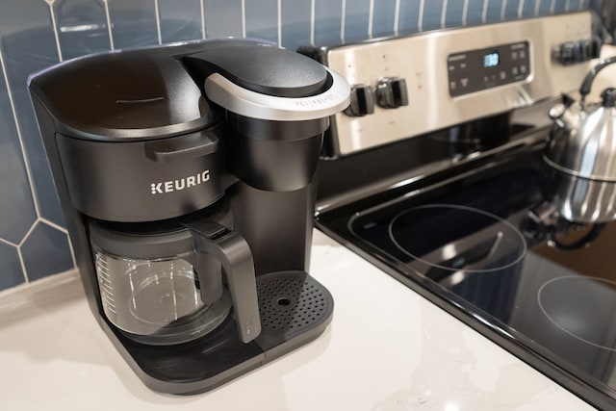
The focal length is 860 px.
**I'd like to know the width of the black coffee maker near 193,201. Spell it out.**
ten inches

**What length does the coffee maker handle near 233,271 have? Spell it out.**
five inches

**Would you mind estimating how wide the glass carafe near 174,278 is? Spell it out.**
six inches

**How far back from the lens is the range control panel near 453,75? Spell it out.**
fifty-three inches

**how far the coffee maker drip tray near 224,347 from the glass carafe near 174,278
Spell it out.**
five inches

